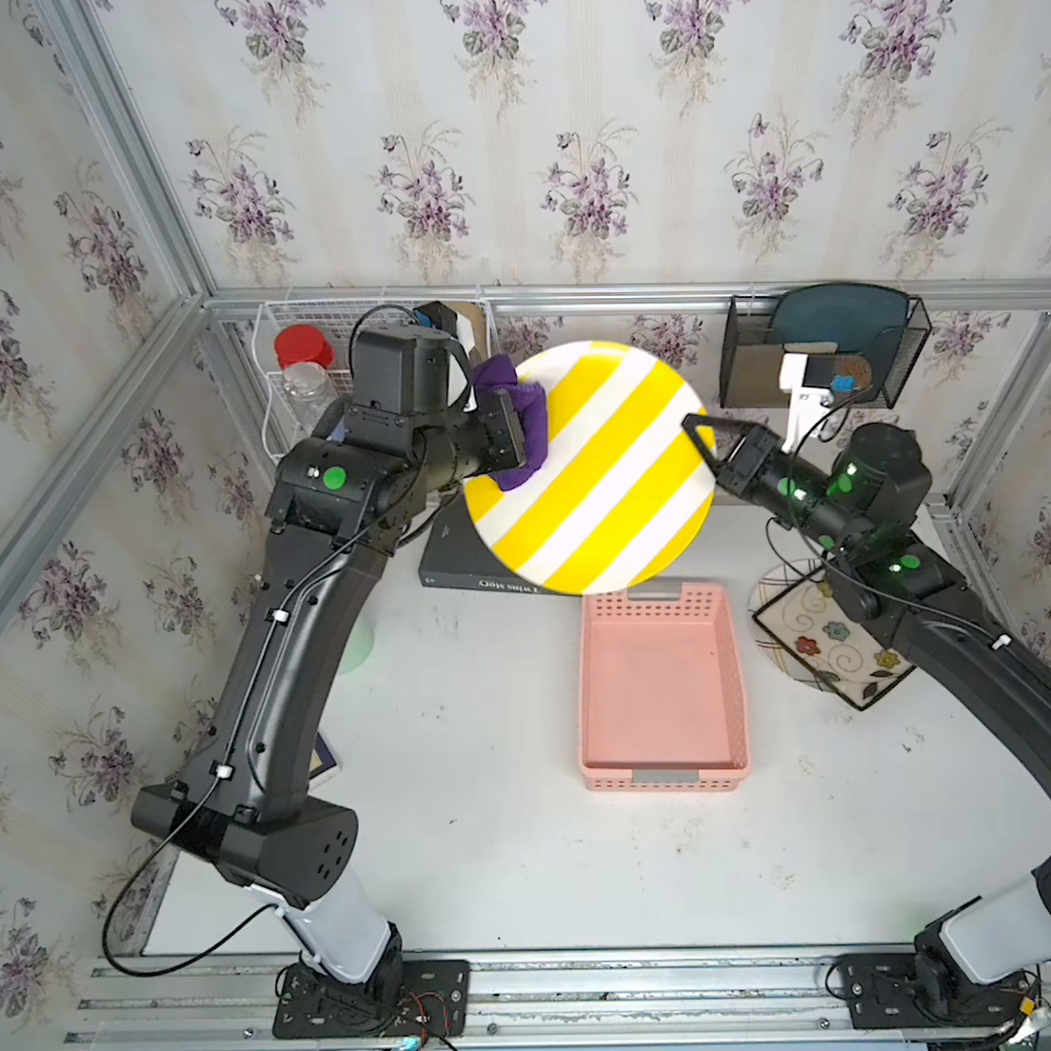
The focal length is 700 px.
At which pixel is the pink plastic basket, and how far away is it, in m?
(650, 649), 1.038 m
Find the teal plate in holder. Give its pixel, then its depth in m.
(856, 321), 0.939 m
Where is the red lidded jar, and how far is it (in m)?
(292, 344), 0.928 m
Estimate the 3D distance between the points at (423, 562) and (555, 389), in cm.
48.8
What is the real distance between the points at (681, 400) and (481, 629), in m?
0.54
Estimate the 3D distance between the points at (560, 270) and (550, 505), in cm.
44.1
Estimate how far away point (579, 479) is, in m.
0.69
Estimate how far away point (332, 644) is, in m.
0.45
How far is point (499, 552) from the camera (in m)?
0.69
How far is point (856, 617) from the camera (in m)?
0.57
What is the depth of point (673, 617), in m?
1.05
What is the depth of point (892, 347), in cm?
96.2
